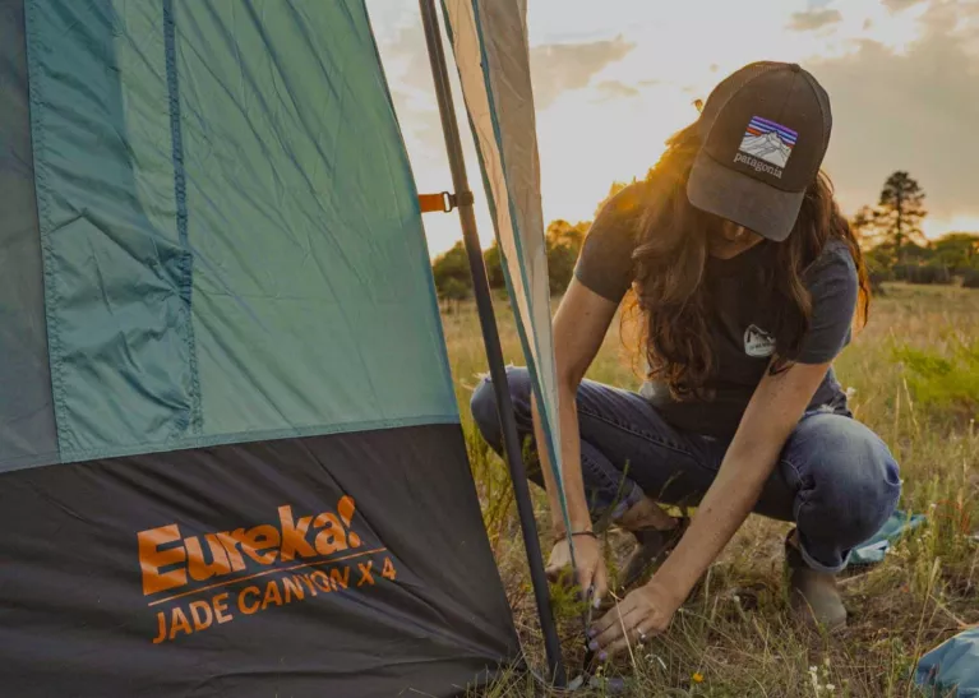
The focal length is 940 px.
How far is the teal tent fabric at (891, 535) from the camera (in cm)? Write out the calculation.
Edges: (855, 566), (913, 514)
Actual size ≈ 23.1 cm
Size in the image = √((913 − 855)² + (566 − 514)²) = 78 px
Distance = focal length × actual size ÷ size in the image = 940 × 23.1 ÷ 78 = 278.4 cm
